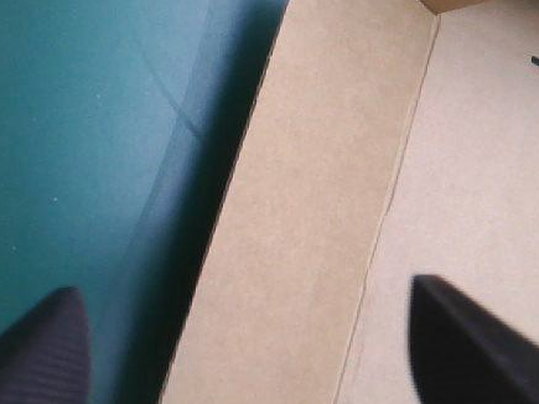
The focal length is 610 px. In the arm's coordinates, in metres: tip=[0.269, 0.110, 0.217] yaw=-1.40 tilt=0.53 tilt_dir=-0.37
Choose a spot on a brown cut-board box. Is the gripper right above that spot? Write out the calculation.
Brown cut-board box: pixel (508, 222)
Where the gripper would land: (145, 268)
Error right in the image ≈ 0.189 m
Error up in the image ≈ 0.015 m
Image right, in the arm's axes = (cos(yaw), sin(yaw)) = (cos(-1.40), sin(-1.40)) = (0.170, -0.985)
Image up, in the arm's axes = (-sin(yaw), cos(yaw)) = (0.985, 0.170)
Move = error right × image right + error up × image up = 0.189 × (0.170, -0.985) + 0.015 × (0.985, 0.170) = (0.047, -0.184) m
Goal = tip + move = (0.269, 0.110) + (0.047, -0.184) = (0.316, -0.074) m
Distance to move = √(0.047² + (-0.184)²) = 0.190 m
Lined up (within 0.02 m)? 0.190 ≥ 0.02, so no
